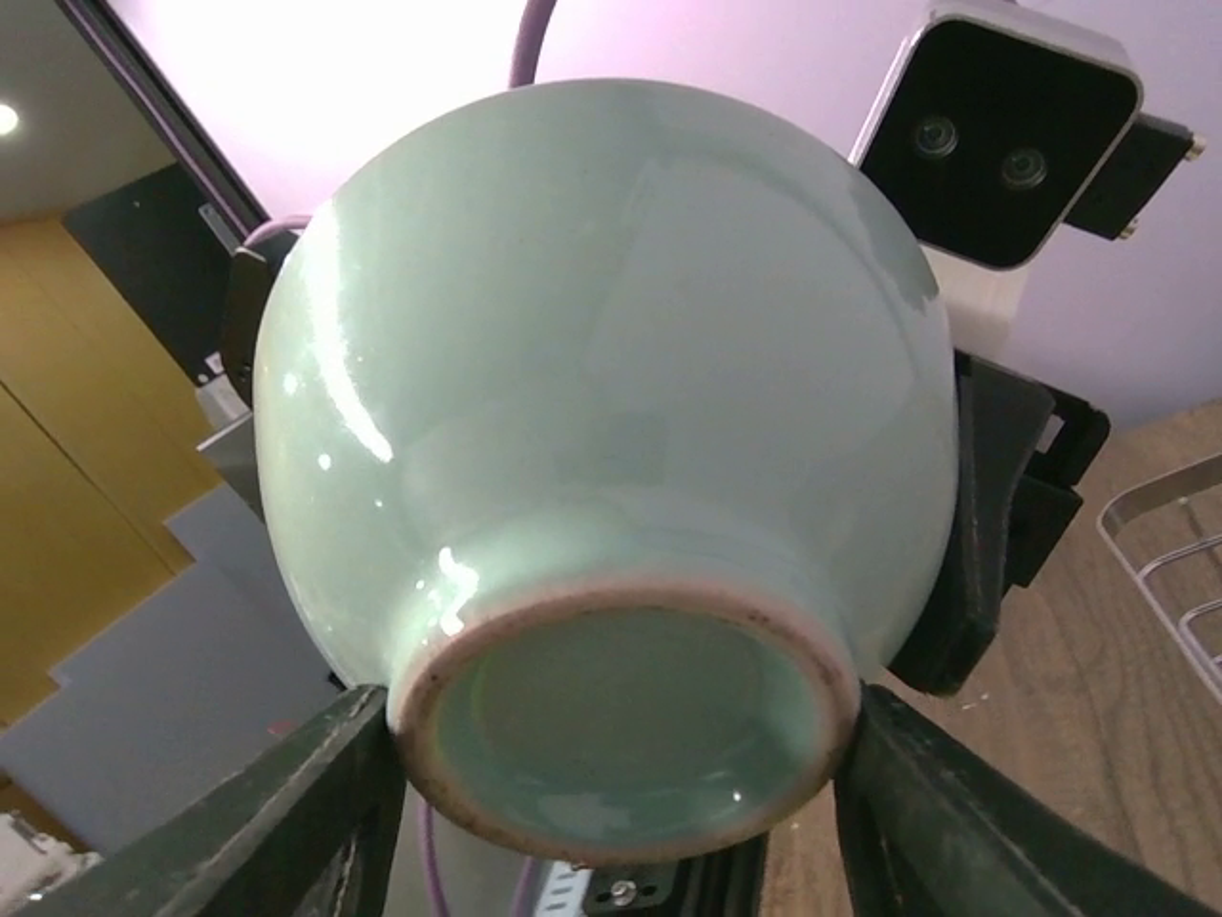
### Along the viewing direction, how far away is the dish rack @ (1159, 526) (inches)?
Approximately 17.8 in.

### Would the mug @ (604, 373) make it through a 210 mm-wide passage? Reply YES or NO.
YES

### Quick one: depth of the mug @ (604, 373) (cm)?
8.2 cm or so.

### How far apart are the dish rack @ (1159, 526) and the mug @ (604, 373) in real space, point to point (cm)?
Just about 50.5 cm.

